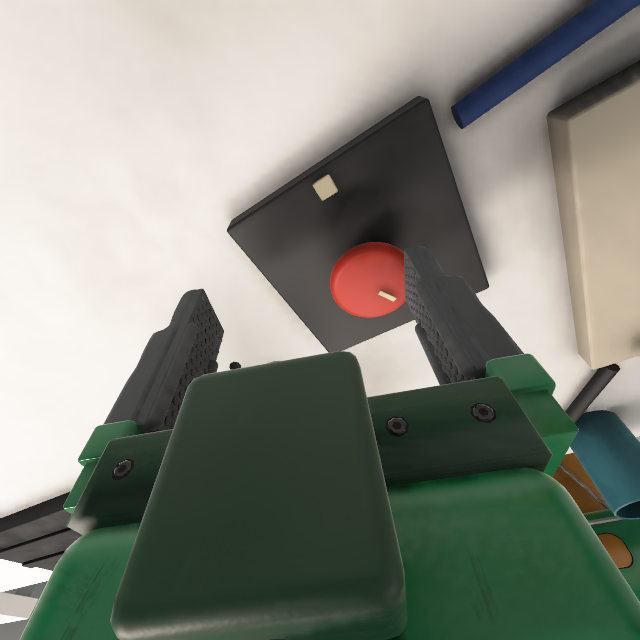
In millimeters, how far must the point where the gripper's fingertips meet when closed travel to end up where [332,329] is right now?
75

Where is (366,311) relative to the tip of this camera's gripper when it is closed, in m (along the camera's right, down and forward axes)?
(0.033, 0.008, 0.025)

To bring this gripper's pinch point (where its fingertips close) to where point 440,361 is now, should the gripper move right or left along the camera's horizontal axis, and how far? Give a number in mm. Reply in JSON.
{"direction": "right", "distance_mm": 51}

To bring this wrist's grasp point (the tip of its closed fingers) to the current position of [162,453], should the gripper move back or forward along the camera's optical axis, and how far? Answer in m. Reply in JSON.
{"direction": "back", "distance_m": 0.085}

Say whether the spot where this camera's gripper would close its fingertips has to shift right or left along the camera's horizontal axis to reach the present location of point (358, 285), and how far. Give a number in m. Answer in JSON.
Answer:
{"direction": "right", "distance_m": 0.027}

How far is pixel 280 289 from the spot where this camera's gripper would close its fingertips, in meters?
0.05

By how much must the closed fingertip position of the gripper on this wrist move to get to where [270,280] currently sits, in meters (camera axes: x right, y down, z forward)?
(-0.025, -0.012, 0.045)

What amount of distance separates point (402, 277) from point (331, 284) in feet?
0.12

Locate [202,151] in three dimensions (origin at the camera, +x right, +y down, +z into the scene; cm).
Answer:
(-6.2, -8.8, 16.8)

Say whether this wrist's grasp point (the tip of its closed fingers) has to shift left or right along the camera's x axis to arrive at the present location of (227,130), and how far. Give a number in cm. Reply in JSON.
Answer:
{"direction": "left", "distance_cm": 4.1}

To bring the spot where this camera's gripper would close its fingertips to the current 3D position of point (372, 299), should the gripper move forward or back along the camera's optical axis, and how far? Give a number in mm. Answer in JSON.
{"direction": "forward", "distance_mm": 20}

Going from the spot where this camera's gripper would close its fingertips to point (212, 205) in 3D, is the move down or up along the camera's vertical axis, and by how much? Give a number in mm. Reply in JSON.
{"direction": "up", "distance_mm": 53}

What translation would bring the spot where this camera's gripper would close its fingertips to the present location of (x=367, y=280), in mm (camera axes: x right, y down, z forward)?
(31, -8, 12)

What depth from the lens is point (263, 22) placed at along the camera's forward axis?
0.14m

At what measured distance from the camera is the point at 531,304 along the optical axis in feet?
0.77

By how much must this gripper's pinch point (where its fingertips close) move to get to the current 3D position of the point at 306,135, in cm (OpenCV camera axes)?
(-0.1, -8.1, 0.6)

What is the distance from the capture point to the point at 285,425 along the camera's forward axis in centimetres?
4.6

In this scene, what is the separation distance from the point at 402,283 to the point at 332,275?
38 mm

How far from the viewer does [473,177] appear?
177 mm

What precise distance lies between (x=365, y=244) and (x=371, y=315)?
1.68 inches
